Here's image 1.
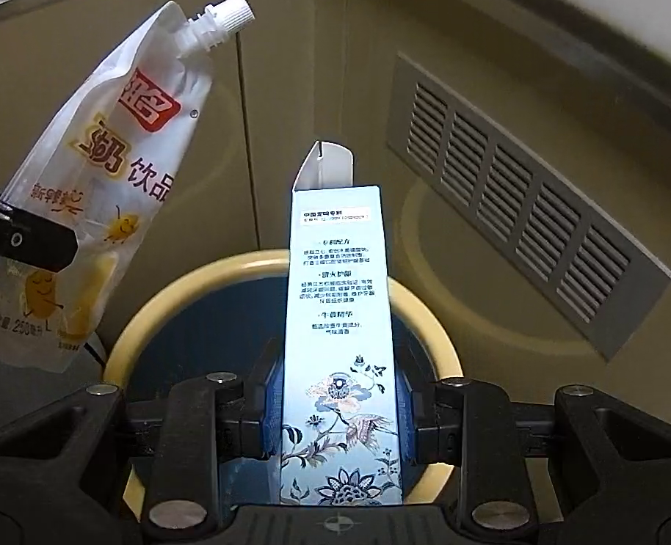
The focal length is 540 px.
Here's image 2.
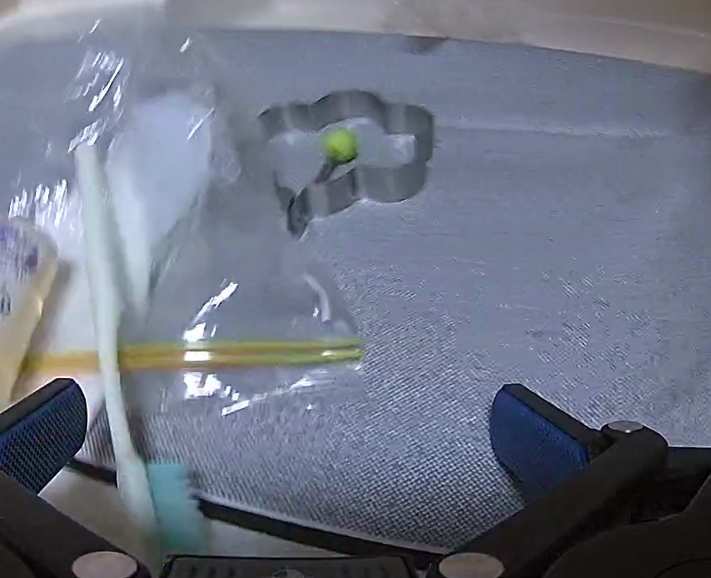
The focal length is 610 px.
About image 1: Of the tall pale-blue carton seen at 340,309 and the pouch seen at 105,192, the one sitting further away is the pouch.
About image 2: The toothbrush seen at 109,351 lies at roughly 17.1 cm from the camera.
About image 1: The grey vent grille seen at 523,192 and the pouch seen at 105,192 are 22.7 cm apart.
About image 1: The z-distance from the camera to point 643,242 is 24.4 cm.
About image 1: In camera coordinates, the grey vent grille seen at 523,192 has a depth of 30.7 cm.
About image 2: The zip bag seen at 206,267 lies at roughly 20.6 cm from the camera.
